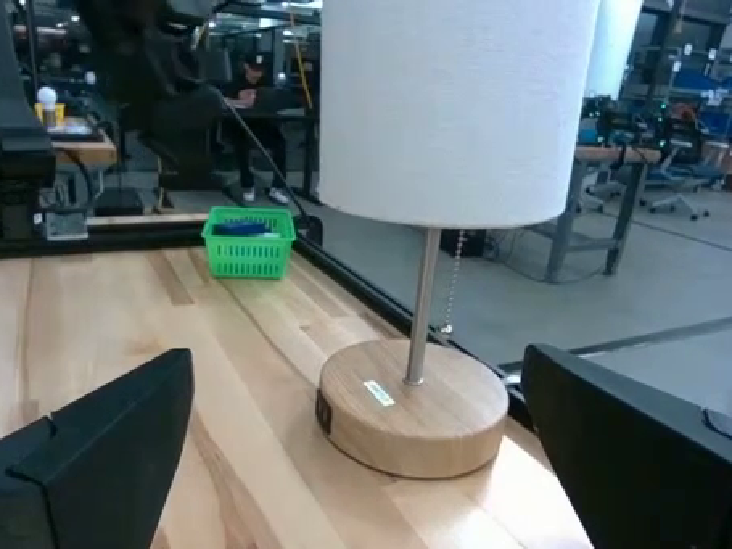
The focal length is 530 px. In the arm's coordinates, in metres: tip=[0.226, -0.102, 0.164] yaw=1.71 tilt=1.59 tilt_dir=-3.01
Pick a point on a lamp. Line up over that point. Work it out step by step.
Lamp: pixel (456, 74)
Where the gripper would land: below the picture
Error right in the picture: about 0.053 m
Error up in the picture: about 0.174 m
Picture right, in the arm's axes = (cos(yaw), sin(yaw)) = (cos(1.71), sin(1.71)) = (-0.139, 0.990)
Picture up, in the arm's axes = (-sin(yaw), cos(yaw)) = (-0.990, -0.139)
Move = error right * picture right + error up * picture up = 0.053 * (-0.139, 0.990) + 0.174 * (-0.990, -0.139) = (-0.180, 0.028) m
Goal = tip + move = (0.226, -0.102) + (-0.180, 0.028) = (0.046, -0.074) m
Distance to move = sqrt((-0.180)^2 + 0.028^2) = 0.182 m
Lined up to begin with (within 0.02 m)? 0.182 >= 0.02, so no
